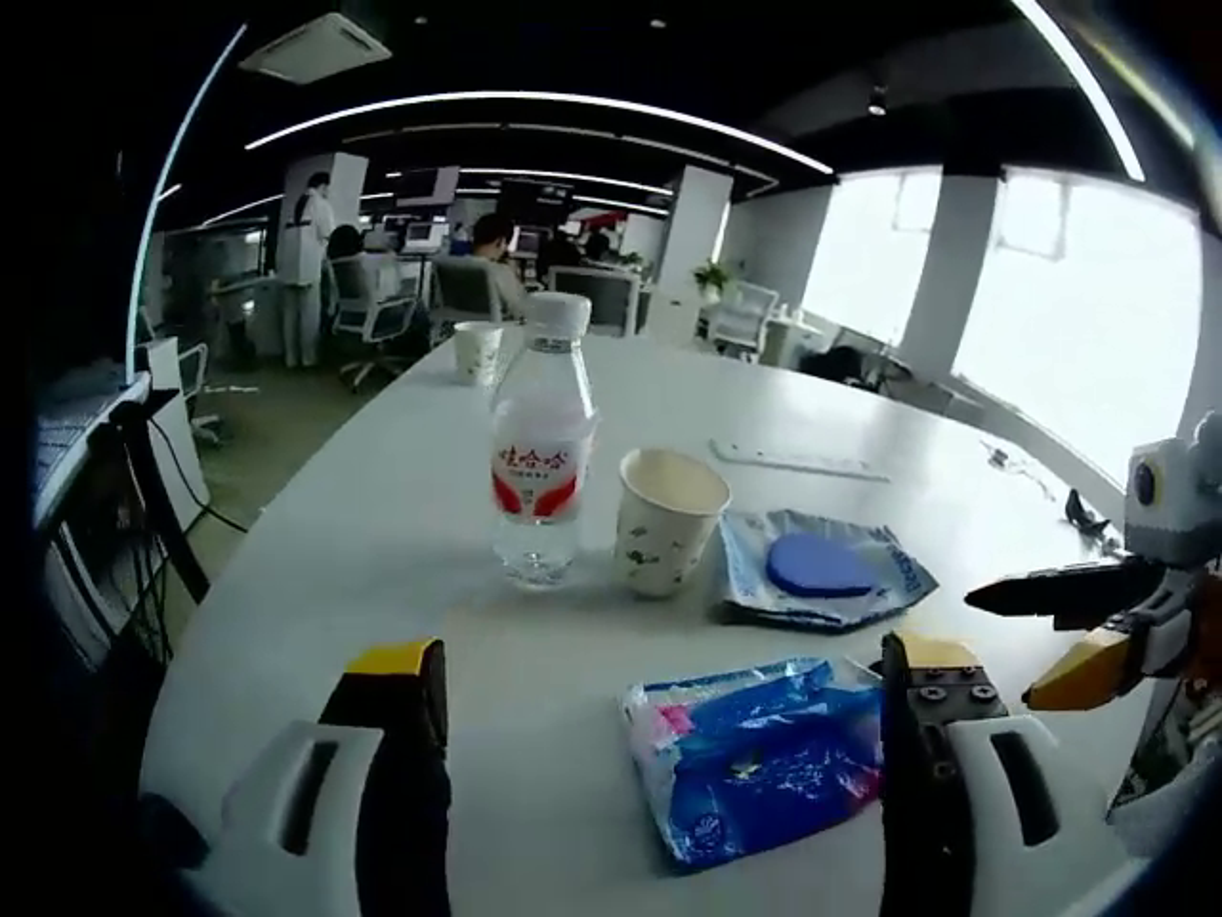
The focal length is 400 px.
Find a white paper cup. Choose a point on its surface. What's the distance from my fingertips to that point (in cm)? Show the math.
Where the fingertips would meet: pixel (643, 626), depth: about 12.4 cm
White paper cup: pixel (659, 486), depth: about 27.1 cm
Forward = object depth - fingertip depth = 27.1 - 12.4 = 14.7 cm
Right of the fingertips: about 0.8 cm
Down from the fingertips: about -4.0 cm
Distance = sqrt(forward^2 + right^2 + down^2) = sqrt(14.7^2 + 0.8^2 + (-4.0)^2) = 15.3 cm
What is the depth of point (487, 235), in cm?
167.1
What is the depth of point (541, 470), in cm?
19.3
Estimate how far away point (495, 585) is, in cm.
23.8
